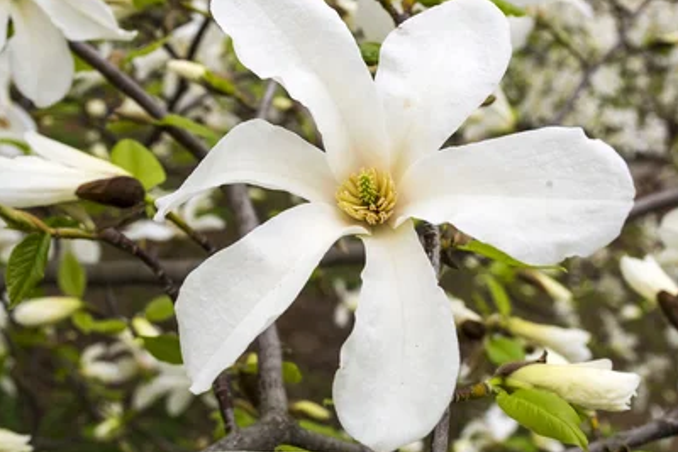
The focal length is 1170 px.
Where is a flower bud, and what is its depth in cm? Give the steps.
Position in the image: (582, 383)
Endpoints: (511, 374), (636, 390)
Size in pixels = √((636 − 511)² + (390 − 374)²) = 126 px
True size ≈ 3.3 cm
Distance from the camera = focal length × true size ÷ size in pixels = 1170 × 3.3 ÷ 126 = 30.6 cm
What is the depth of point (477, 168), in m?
0.283
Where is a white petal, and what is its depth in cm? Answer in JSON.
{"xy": [397, 347], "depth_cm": 26.7}
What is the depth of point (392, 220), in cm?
29.5
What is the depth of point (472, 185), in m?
0.283
